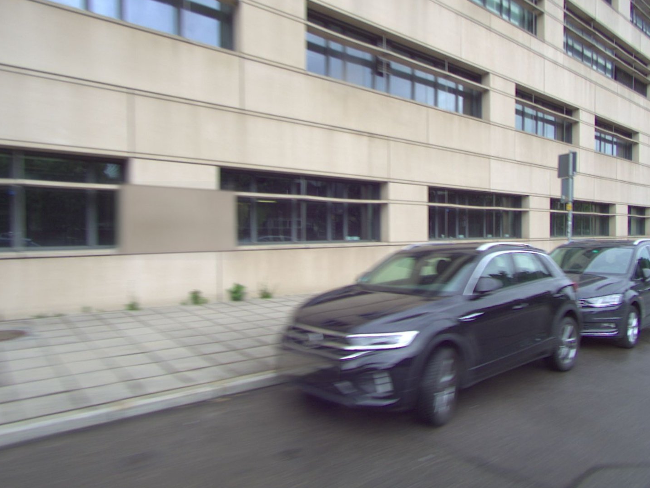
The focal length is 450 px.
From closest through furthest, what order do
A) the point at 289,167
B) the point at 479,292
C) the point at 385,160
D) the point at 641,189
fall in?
the point at 479,292 < the point at 289,167 < the point at 385,160 < the point at 641,189

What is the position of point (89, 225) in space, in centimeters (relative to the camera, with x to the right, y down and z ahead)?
(-456, -35, 872)

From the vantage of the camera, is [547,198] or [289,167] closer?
[289,167]

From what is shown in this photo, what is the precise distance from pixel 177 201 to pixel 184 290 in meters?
1.77

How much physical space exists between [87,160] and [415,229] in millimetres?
9128

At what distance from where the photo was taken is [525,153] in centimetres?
1812

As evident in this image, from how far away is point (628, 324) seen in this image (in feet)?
21.9

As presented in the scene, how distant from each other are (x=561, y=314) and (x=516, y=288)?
86 centimetres

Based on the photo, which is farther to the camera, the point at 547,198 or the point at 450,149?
the point at 547,198

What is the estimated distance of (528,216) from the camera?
63.8ft

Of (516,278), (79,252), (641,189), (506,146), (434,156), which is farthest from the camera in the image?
(641,189)

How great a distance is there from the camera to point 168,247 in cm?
915

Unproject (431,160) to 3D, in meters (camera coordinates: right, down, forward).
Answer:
(3.39, -2.55, 14.37)

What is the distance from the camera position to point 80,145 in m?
8.12

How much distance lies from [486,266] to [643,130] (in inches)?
1124

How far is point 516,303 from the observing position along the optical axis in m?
4.77

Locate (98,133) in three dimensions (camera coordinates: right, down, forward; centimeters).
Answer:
(-418, -195, 831)

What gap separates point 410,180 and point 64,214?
9.27m

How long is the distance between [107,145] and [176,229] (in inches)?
78.1

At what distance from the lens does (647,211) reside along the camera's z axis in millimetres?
28525

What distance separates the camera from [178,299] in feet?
30.5

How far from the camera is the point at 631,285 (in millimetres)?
6879

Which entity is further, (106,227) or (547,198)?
(547,198)
